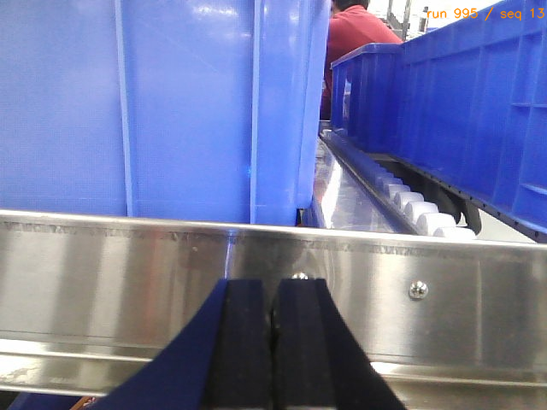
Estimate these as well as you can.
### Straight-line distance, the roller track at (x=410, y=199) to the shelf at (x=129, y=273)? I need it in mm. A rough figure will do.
The distance separating the roller track at (x=410, y=199) and the shelf at (x=129, y=273) is roughly 270 mm.

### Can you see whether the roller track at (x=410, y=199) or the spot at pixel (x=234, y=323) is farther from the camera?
Checking the roller track at (x=410, y=199) against the spot at pixel (x=234, y=323), the farther from the camera turns out to be the roller track at (x=410, y=199).

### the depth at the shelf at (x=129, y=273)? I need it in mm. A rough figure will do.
The shelf at (x=129, y=273) has a depth from the camera of 226 mm.

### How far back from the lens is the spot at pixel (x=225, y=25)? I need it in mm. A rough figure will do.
The spot at pixel (x=225, y=25) appears at a camera distance of 214 mm.

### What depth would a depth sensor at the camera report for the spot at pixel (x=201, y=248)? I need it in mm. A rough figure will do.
The spot at pixel (x=201, y=248) sits 229 mm from the camera.

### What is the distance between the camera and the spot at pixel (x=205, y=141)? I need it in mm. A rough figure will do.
From the lens, the spot at pixel (x=205, y=141) is about 234 mm away.

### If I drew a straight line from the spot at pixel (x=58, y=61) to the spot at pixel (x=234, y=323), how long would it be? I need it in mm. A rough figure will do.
Taking depth into account, the spot at pixel (x=58, y=61) and the spot at pixel (x=234, y=323) are 193 mm apart.

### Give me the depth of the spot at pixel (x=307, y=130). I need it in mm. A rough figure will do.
The depth of the spot at pixel (x=307, y=130) is 243 mm.

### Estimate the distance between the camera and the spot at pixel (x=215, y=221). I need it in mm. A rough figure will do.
Along the camera's viewing axis, the spot at pixel (x=215, y=221) is 229 mm out.

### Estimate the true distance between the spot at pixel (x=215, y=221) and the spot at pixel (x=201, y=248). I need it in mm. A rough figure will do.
distance from the spot at pixel (x=215, y=221) to the spot at pixel (x=201, y=248) is roughly 17 mm

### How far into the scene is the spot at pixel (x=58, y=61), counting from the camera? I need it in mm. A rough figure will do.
The scene depth at the spot at pixel (x=58, y=61) is 224 mm.

